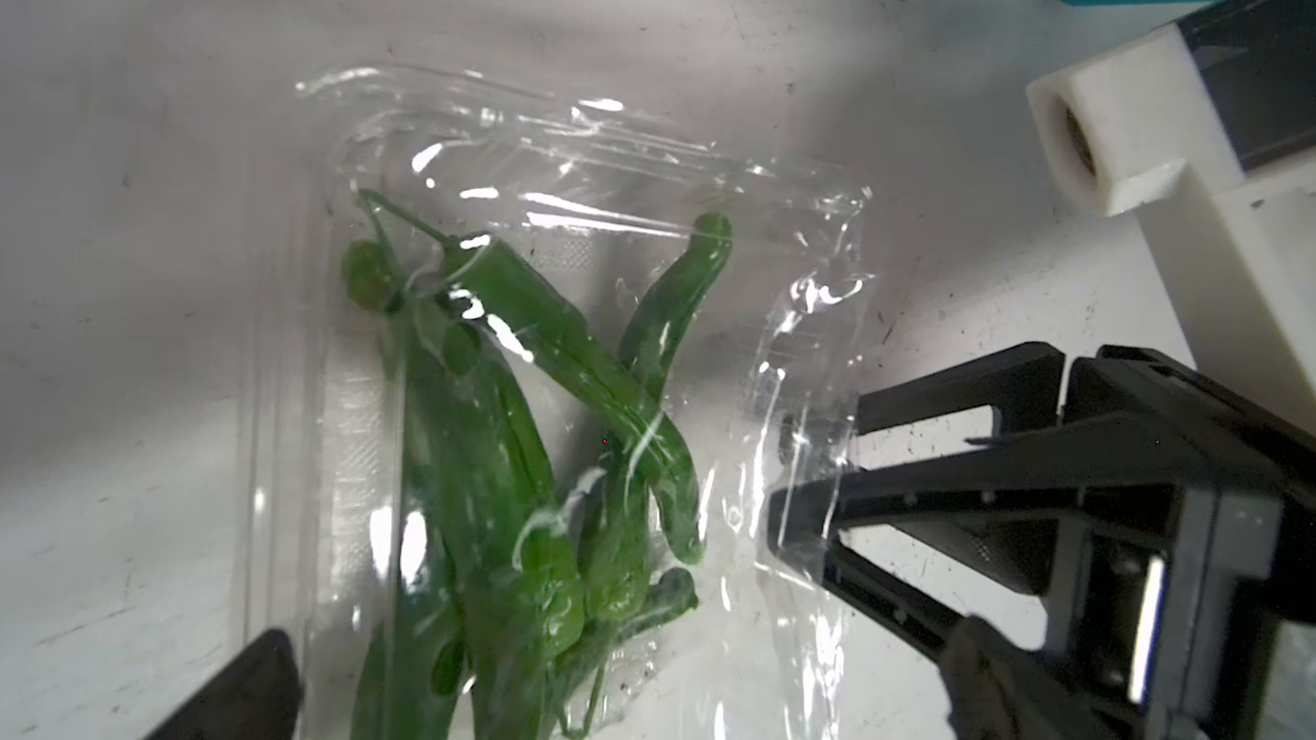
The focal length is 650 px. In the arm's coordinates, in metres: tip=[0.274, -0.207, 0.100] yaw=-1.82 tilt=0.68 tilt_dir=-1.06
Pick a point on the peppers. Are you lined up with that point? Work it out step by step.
Peppers: pixel (492, 445)
Where the gripper would land if lowered straight down: (484, 530)
Gap right in the picture ≈ 0.003 m
Gap up in the picture ≈ 0.017 m
Picture right, in the arm's axes = (cos(yaw), sin(yaw)) = (cos(-1.82), sin(-1.82)) = (-0.247, -0.969)
Picture up, in the arm's axes = (-sin(yaw), cos(yaw)) = (0.969, -0.247)
Move = gap right * picture right + gap up * picture up = 0.003 * (-0.247, -0.969) + 0.017 * (0.969, -0.247) = (0.016, -0.007) m
Goal = tip + move = (0.274, -0.207) + (0.016, -0.007) = (0.290, -0.214) m
Distance to move = sqrt(0.016^2 + (-0.007)^2) = 0.017 m
Lined up (within 0.02 m)? 0.017 < 0.02, so yes
